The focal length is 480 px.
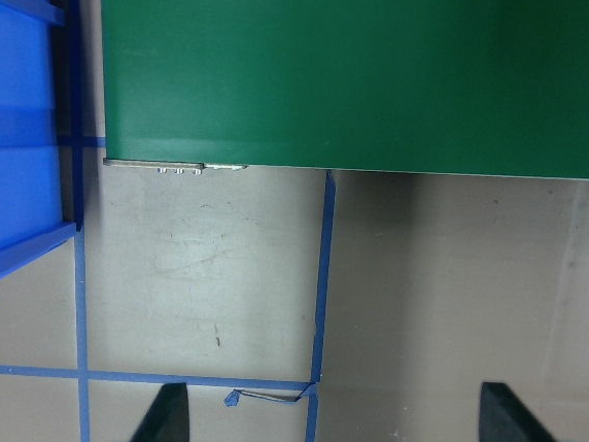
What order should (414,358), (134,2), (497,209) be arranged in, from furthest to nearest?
(414,358) → (497,209) → (134,2)

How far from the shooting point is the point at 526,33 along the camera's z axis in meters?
0.362

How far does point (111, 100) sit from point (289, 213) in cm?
18.5

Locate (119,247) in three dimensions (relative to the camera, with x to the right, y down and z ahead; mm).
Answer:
(-171, 26, 469)

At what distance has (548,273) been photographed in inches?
18.57

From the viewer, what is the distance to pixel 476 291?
476mm

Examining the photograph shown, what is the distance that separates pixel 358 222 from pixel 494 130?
0.487 ft

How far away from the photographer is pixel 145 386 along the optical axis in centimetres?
49.9

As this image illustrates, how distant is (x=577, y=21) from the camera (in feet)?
1.182

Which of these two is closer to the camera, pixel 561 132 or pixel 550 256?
pixel 561 132

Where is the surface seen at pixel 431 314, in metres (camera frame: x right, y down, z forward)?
(0.139, 0.095, 0.481)

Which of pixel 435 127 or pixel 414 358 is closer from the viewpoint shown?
pixel 435 127

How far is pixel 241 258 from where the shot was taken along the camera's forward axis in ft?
1.544

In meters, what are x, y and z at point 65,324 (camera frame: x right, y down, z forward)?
(-0.231, 0.104, 0.486)

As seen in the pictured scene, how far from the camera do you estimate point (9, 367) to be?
49.6cm

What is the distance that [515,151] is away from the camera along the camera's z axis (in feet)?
1.243

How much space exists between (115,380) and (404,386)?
0.300m

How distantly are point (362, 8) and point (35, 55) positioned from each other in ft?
0.886

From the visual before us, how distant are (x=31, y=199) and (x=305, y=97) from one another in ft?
0.799

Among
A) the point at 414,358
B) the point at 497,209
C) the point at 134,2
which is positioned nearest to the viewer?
the point at 134,2

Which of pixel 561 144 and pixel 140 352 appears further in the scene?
pixel 140 352

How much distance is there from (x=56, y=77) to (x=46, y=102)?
1.16 inches

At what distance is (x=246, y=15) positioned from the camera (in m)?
0.360
